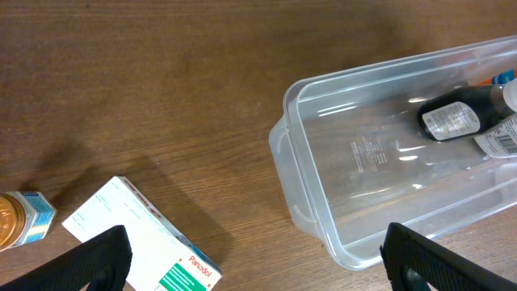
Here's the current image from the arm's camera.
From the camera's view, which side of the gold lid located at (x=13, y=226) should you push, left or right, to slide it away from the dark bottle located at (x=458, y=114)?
right
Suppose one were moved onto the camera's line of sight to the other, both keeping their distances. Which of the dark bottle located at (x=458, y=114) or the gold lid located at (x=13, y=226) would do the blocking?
the gold lid
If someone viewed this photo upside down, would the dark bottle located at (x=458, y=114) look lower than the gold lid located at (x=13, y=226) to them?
yes
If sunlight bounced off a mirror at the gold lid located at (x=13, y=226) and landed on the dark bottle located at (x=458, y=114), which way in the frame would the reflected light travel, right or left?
right
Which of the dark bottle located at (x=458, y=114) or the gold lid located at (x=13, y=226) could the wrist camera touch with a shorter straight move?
the gold lid
